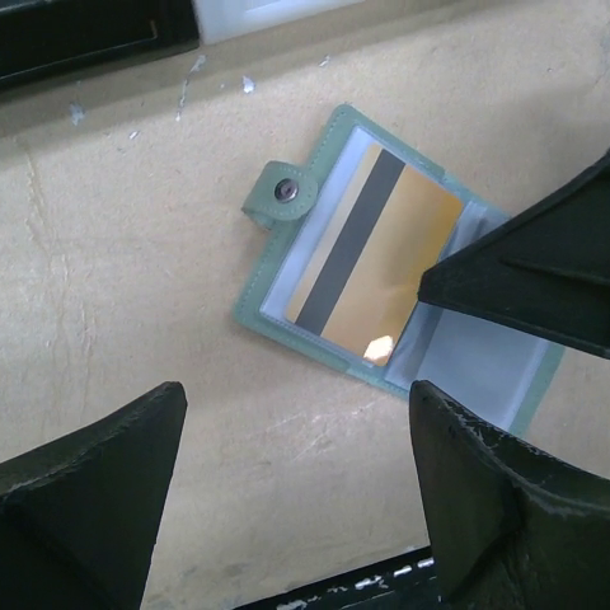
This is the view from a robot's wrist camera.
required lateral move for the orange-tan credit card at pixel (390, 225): right
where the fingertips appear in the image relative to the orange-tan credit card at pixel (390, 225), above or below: below
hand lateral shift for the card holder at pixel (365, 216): 2.9 cm right
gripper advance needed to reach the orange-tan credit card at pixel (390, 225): 10.4 cm
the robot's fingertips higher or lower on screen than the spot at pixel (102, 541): higher
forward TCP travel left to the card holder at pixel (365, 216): 10.4 cm
